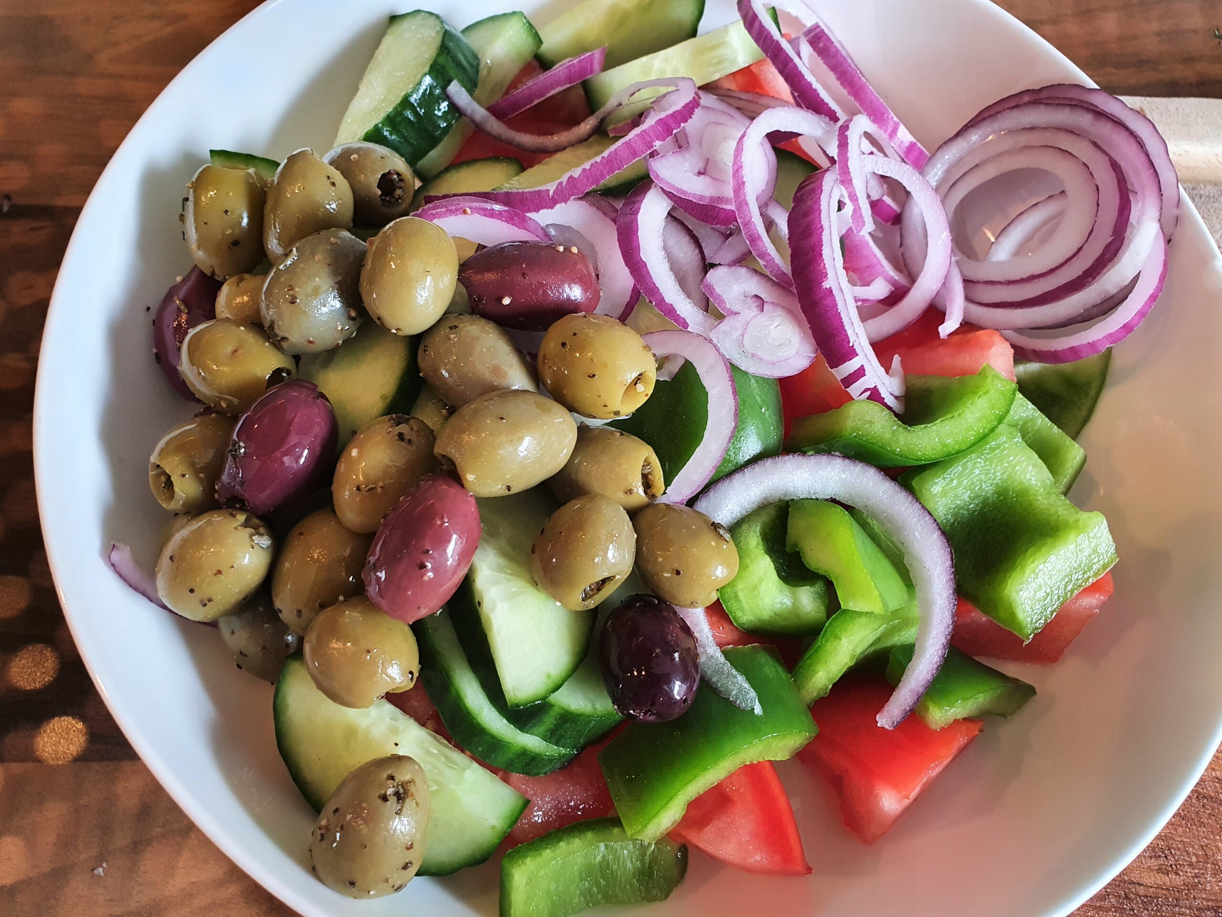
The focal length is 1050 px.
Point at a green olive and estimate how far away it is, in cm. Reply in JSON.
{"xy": [507, 442], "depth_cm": 17.7}
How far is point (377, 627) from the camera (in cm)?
17.5
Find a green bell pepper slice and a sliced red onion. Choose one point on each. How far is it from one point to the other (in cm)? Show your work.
Green bell pepper slice: pixel (919, 424), depth ≈ 20.8 cm
Sliced red onion: pixel (880, 509), depth ≈ 20.5 cm
Difference in the image plane ≈ 1.9 cm
Depth difference = 20.8 - 20.5 = 0.3 cm
Straight-line distance = √(difference in the image plane² + depth difference²) = √(1.9² + 0.3²) = 1.9 cm
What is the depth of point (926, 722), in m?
0.200
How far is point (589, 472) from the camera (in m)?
0.189
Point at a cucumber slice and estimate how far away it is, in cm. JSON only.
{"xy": [378, 736], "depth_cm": 18.5}
